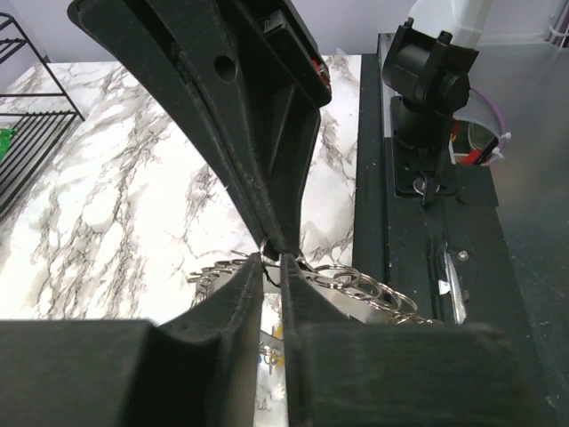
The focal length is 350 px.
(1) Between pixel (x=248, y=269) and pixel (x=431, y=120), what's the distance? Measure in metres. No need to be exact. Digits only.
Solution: 0.37
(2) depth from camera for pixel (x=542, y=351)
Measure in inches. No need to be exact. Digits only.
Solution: 12
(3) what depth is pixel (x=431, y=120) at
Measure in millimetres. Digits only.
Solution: 412
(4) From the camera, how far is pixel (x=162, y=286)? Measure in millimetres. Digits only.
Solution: 378
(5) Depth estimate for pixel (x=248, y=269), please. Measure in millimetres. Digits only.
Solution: 122
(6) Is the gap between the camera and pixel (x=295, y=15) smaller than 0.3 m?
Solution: yep
